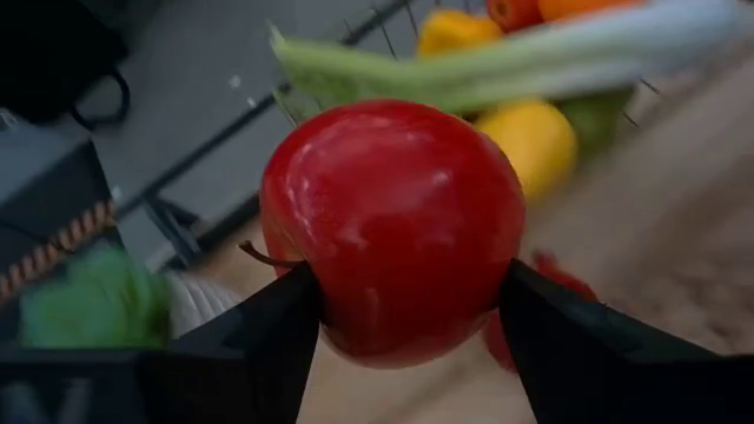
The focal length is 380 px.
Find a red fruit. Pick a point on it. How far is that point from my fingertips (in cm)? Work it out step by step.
Where the fingertips would meet: pixel (415, 282), depth ≈ 11.0 cm
Red fruit: pixel (391, 198), depth ≈ 8.5 cm
Ahead = object depth − fingertip depth = 8.5 − 11.0 = -2.5 cm
Right of the fingertips ≈ -0.7 cm
Down from the fingertips ≈ -2.3 cm
Straight-line distance = √(ahead² + right² + down²) = √((-2.5)² + (-0.7)² + (-2.3)²) = 3.5 cm
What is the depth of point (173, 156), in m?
1.588
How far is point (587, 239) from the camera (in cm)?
32.3
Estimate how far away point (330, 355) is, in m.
0.344
